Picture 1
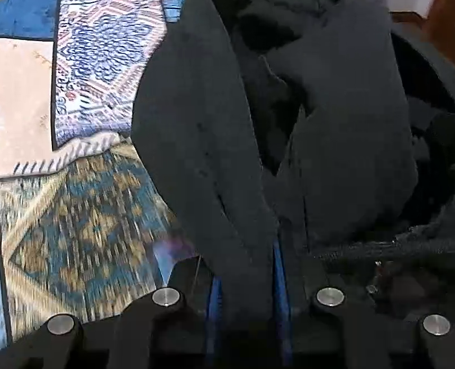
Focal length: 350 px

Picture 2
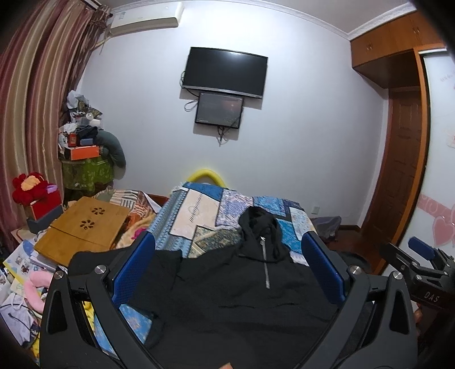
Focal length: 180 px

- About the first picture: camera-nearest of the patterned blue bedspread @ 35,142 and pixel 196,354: pixel 196,354
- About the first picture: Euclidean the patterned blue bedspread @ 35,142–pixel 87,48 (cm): 17.0
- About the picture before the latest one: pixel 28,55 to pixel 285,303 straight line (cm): 47.9
